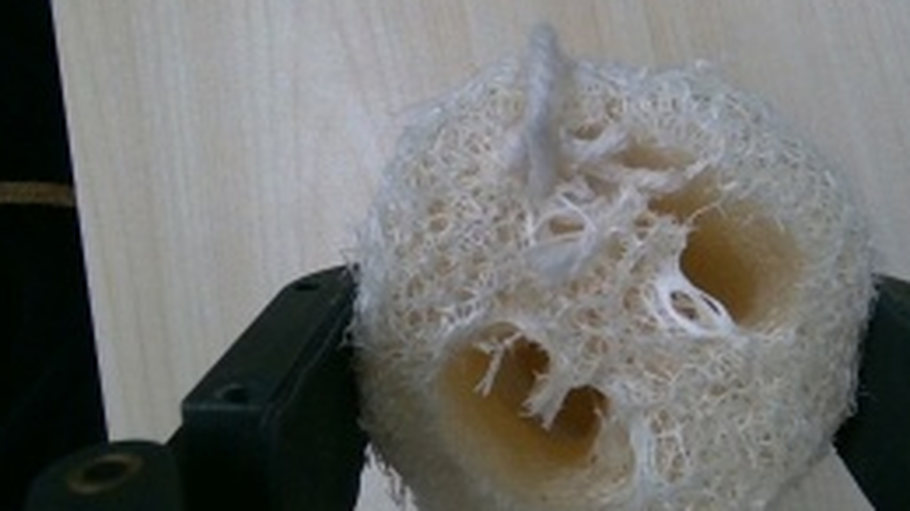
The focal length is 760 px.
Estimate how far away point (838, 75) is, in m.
0.168
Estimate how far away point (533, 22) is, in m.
0.179
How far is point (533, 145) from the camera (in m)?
0.074
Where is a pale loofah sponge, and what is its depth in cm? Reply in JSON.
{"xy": [614, 246], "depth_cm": 7.4}
